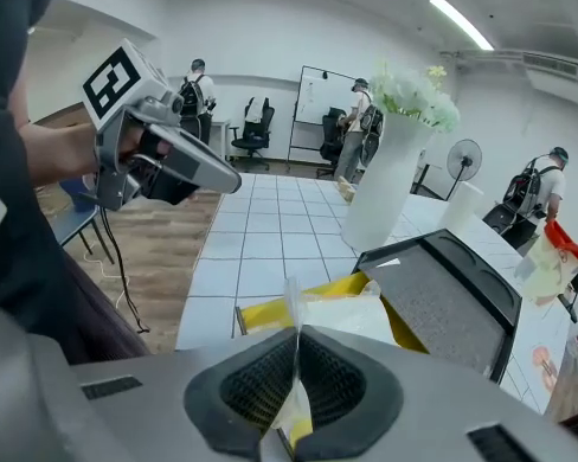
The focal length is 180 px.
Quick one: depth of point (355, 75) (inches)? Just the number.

92.5

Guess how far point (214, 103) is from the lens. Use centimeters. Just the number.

256.9

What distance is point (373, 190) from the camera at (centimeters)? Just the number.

27.4

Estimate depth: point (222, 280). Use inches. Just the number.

9.5

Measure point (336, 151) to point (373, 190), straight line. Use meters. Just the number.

2.862

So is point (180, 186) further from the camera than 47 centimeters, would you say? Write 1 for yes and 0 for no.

0

